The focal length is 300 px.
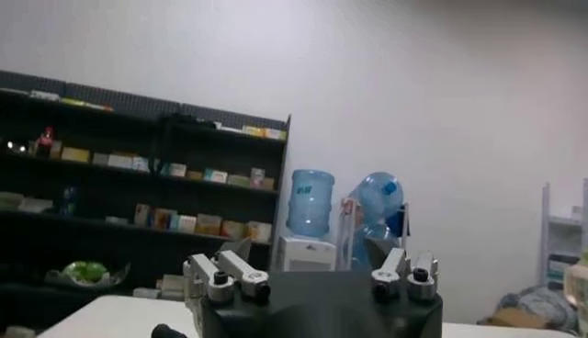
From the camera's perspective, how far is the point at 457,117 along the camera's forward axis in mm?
2344

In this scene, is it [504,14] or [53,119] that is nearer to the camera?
[53,119]

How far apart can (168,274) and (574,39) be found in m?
3.759

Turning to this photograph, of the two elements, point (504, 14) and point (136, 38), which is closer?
point (136, 38)

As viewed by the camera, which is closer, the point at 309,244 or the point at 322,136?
the point at 309,244

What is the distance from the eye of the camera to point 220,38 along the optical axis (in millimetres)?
2135

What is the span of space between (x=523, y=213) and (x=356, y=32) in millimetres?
1922

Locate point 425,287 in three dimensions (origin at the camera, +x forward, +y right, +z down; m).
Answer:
(0.155, 0.067, 0.061)

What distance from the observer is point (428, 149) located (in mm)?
2277

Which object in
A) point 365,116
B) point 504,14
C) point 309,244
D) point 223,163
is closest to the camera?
point 309,244

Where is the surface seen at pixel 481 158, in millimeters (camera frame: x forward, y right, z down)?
(2343, 1455, -96)

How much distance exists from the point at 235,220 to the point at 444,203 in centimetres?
153.4

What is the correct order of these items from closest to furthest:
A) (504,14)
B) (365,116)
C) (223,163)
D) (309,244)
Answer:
(309,244), (223,163), (365,116), (504,14)

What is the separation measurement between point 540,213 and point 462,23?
5.414 ft

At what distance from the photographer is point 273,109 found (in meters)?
2.129

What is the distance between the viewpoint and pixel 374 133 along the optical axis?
2.220m

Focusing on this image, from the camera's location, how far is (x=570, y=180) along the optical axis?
2.453m

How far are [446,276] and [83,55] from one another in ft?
9.704

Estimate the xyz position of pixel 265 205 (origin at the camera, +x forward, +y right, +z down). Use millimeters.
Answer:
(2063, -209, 235)

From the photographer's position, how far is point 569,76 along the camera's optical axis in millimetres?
2560

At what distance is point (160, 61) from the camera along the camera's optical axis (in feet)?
6.748

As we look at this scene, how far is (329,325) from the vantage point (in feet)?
0.445

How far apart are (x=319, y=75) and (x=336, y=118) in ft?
1.123
